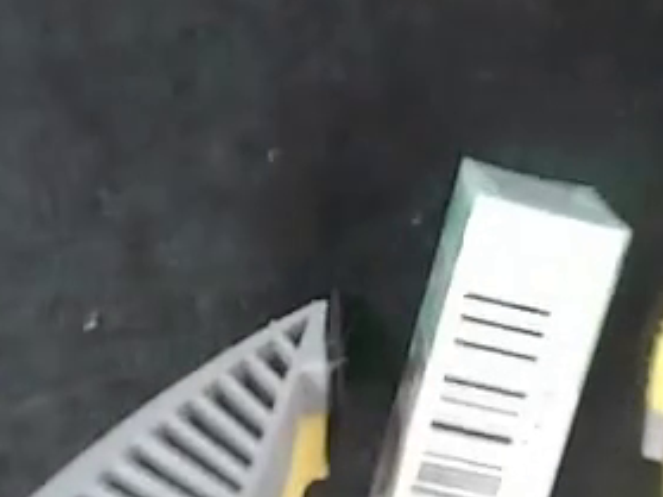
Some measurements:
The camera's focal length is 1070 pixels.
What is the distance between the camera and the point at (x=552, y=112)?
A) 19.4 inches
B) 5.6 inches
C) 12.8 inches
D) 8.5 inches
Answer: B
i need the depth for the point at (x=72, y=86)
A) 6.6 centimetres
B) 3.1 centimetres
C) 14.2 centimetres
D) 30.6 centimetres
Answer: C
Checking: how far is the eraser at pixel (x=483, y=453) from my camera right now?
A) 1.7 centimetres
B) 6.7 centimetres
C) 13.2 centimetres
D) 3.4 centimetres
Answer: C
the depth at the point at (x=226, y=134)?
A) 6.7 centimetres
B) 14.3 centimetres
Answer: B
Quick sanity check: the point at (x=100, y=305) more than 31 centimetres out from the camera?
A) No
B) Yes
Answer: A
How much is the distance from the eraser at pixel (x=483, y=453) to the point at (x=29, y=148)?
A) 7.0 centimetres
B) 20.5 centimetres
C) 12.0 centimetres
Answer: A
